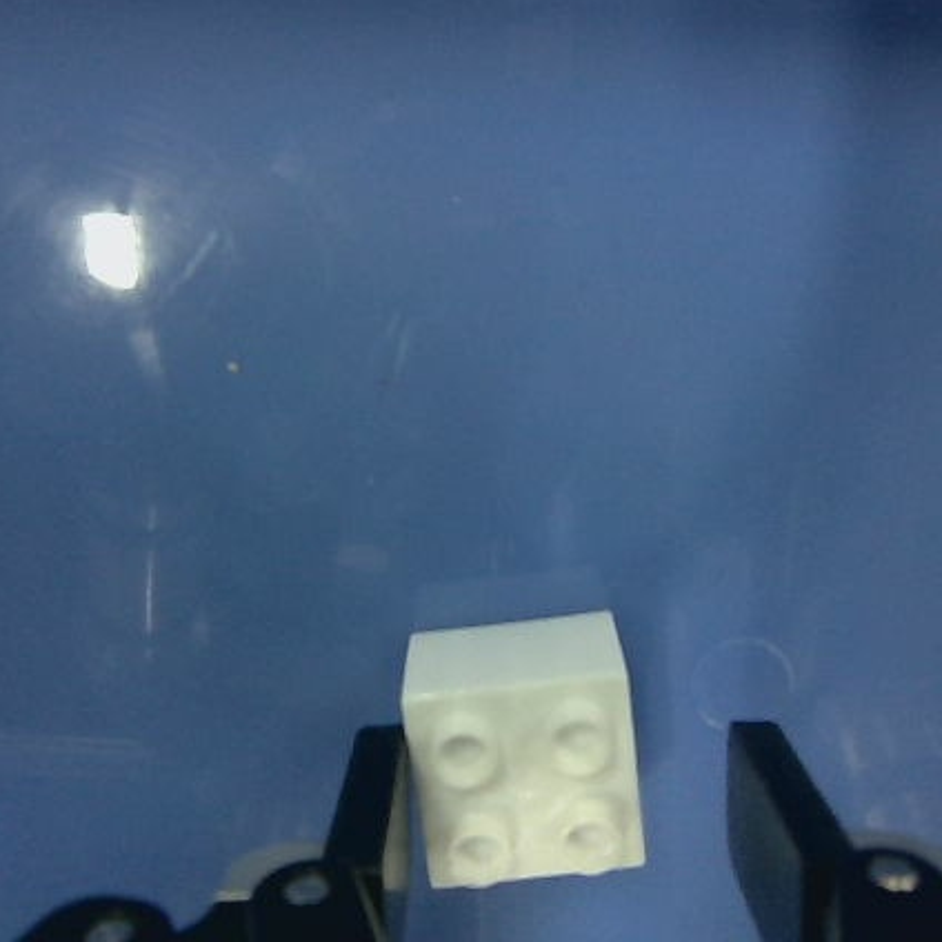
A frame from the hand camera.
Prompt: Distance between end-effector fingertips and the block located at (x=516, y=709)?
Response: Close to 0.9 inches.

